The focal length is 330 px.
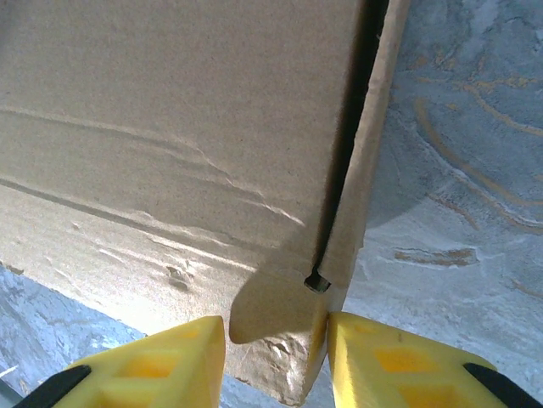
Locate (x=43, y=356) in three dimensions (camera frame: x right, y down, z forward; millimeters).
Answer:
(-145, 96, 207)

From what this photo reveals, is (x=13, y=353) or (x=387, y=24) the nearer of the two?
(x=387, y=24)

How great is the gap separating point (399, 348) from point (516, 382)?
0.207ft

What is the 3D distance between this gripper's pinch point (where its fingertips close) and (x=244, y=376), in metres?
0.021

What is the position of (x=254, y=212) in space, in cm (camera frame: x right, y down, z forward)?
(-0.5, 0.2, 9.0)

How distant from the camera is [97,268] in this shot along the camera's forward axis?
0.383ft

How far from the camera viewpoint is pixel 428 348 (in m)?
0.069

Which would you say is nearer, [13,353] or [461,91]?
[461,91]

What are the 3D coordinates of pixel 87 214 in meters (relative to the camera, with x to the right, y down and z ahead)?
(-0.064, 0.004, 0.114)

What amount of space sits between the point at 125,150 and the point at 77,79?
1.38 inches

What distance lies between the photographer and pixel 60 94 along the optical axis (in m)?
0.116

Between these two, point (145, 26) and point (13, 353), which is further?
point (13, 353)

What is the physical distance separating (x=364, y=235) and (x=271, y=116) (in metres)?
0.054

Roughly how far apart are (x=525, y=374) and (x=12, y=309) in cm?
27.2

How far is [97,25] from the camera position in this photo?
0.371 ft

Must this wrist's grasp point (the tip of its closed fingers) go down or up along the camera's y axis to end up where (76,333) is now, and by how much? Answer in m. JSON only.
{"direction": "down", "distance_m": 0.039}

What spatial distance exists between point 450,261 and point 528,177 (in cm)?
3.3

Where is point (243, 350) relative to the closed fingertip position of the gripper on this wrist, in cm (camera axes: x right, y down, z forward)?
(-1.0, 0.9, 0.6)

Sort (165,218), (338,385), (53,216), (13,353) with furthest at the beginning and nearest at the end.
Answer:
(13,353), (53,216), (165,218), (338,385)

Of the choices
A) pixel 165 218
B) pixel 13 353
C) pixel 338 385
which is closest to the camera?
pixel 338 385

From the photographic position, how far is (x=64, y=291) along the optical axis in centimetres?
12.6

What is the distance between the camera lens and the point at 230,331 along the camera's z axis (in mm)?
100

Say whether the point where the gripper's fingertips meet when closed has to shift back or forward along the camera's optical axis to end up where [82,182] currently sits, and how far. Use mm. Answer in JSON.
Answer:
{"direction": "forward", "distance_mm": 20}

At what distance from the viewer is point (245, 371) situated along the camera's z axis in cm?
10.0

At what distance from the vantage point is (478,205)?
99 millimetres

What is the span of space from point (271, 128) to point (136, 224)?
0.055 m

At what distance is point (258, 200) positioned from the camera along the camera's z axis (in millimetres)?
89
